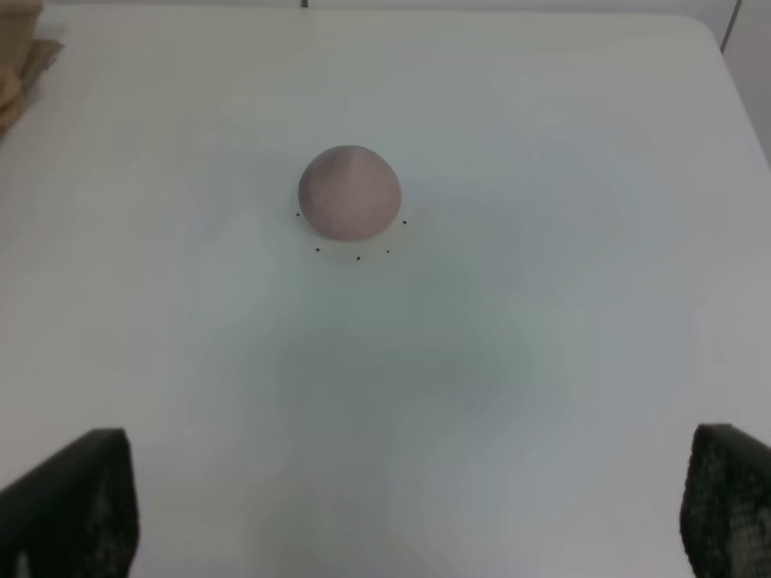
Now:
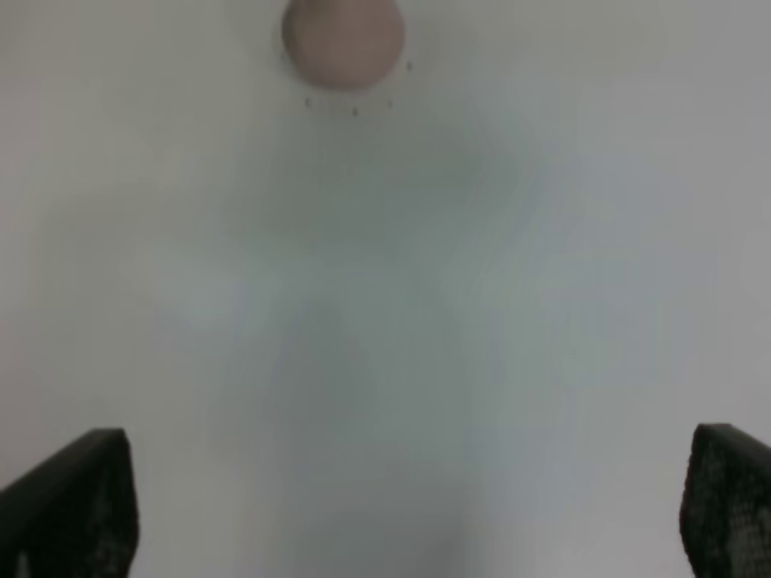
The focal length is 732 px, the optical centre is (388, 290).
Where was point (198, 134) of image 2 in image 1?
[222, 275]
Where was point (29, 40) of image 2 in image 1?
[80, 202]
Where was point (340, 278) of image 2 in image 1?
[345, 393]
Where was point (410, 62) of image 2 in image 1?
[406, 219]
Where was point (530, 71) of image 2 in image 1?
[508, 227]
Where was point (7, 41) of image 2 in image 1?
[61, 202]
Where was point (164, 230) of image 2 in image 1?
[188, 353]
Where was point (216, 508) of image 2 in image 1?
out of view
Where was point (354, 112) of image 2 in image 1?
[358, 258]
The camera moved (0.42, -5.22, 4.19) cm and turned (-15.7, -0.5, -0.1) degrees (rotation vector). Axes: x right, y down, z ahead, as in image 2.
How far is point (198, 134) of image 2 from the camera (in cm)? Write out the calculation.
Match in image 1: (222, 275)
Lens distortion: small
Corrected for the turn = (222, 275) rotated by (15.7, 0.5, 0.1) degrees = (222, 68)
Parallax in y = 68 - 134 = -66 px
Pixels from centre = 68 - 290 = -222 px
Depth = (focal length * move down - pixels from centre * move ahead) / parallax = (732 * (-5.22) - (-222) * 4.19) / (-66) = (-3821.04 - (-930.18)) / (-66) = -2890.86 / (-66) = 43.8 cm
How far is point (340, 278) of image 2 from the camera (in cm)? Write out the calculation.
Match in image 1: (345, 393)
Lens distortion: small
Corrected for the turn = (345, 393) rotated by (15.7, 0.5, 0.1) degrees = (351, 191)
Parallax in y = 191 - 278 = -87 px
Pixels from centre = 191 - 290 = -99 px
Depth = (focal length * move down - pixels from centre * move ahead) / parallax = (732 * (-5.22) - (-99) * 4.19) / (-87) = (-3821.04 - (-414.81)) / (-87) = -3406.23 / (-87) = 39.2 cm
